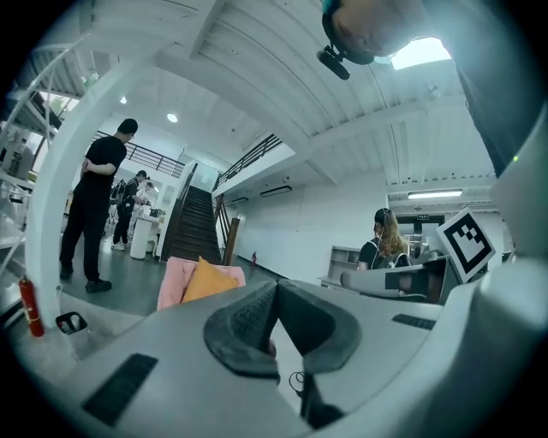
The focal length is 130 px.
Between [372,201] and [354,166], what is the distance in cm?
79.4

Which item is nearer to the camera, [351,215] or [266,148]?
[351,215]

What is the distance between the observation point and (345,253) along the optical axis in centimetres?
218.6

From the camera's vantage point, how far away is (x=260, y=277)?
3.062 m

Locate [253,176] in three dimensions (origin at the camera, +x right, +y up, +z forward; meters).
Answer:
(-0.538, 1.057, 3.155)

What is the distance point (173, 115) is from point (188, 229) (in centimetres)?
445.6

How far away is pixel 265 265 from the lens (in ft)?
12.268

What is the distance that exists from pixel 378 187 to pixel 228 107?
444.3 centimetres

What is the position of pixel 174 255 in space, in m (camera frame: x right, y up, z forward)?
(-2.131, -0.784, 2.275)

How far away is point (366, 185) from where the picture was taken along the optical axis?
2260 millimetres

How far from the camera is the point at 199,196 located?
506.3 centimetres

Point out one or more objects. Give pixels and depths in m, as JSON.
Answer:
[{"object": "armchair", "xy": [175, 283], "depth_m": 0.682}]

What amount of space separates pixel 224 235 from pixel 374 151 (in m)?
3.870

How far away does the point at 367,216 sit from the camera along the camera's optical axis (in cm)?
212.1

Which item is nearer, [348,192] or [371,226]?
[371,226]

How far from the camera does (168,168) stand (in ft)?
14.974

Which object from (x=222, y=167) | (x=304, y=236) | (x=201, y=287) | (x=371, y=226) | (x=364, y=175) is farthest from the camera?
(x=222, y=167)

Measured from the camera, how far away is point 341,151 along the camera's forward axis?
202.9cm
